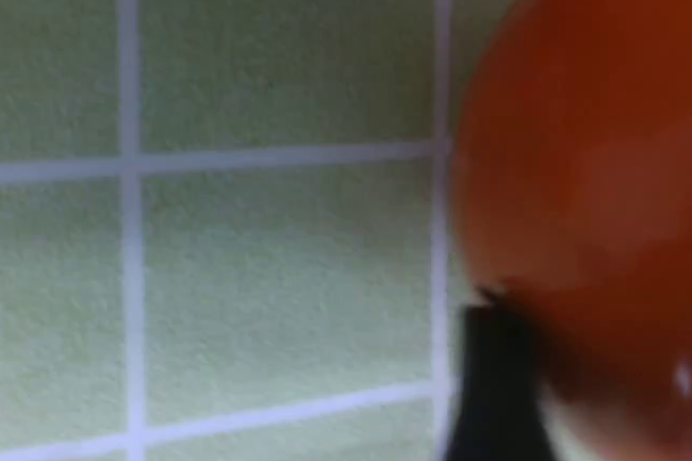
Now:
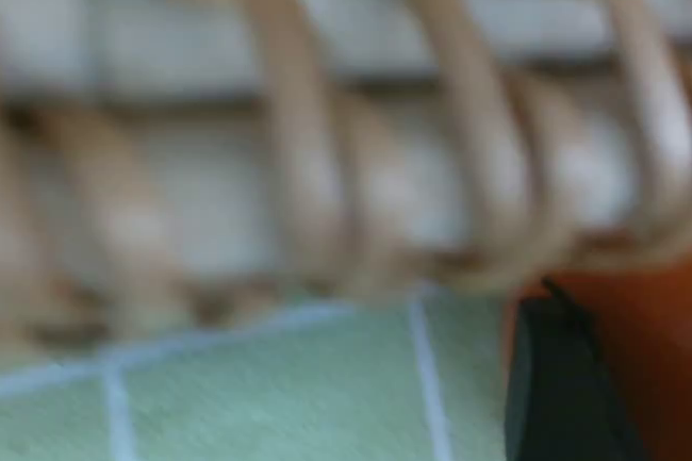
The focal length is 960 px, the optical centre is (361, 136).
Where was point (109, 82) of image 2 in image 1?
out of view
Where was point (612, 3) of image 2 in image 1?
out of view
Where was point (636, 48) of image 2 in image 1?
out of view
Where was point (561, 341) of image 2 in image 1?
on the gripper
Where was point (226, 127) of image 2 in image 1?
out of view
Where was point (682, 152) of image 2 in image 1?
out of view
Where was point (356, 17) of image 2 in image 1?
out of view
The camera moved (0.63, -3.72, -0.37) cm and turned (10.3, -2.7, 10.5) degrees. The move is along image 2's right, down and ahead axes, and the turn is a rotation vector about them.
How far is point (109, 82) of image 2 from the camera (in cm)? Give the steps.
Match in image 1: out of view, so can't triangulate
Depth by eye ≈ 7.4 cm
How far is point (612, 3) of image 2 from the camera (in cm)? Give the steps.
Match in image 1: out of view, so can't triangulate
Depth by eye ≈ 8.1 cm
